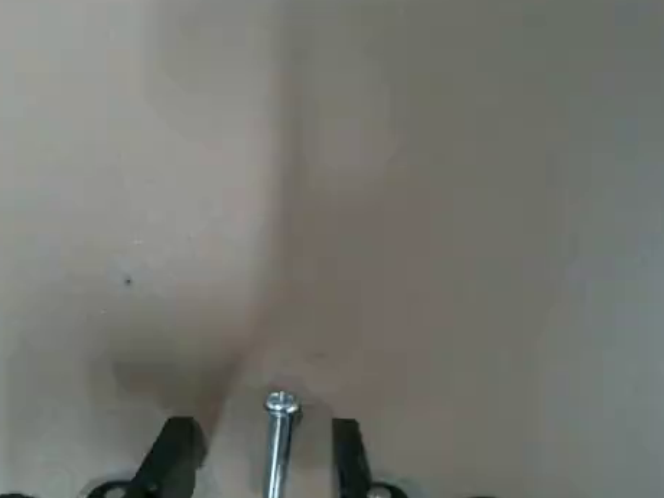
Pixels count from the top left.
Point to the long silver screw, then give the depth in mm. (x=279, y=449), 154 mm
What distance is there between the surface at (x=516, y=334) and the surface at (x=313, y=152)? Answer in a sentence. The real-world distance between the surface at (x=516, y=334) and the surface at (x=313, y=152) is approximately 75 mm.
